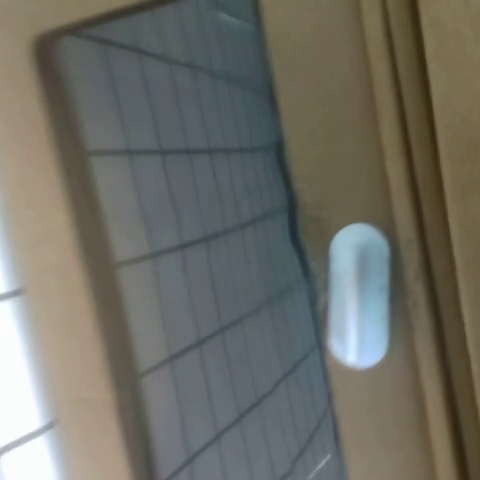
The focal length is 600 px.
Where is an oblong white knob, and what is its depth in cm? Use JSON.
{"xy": [358, 250], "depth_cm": 16.0}
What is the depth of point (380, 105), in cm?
15.3
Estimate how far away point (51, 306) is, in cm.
21.1
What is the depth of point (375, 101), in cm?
15.4
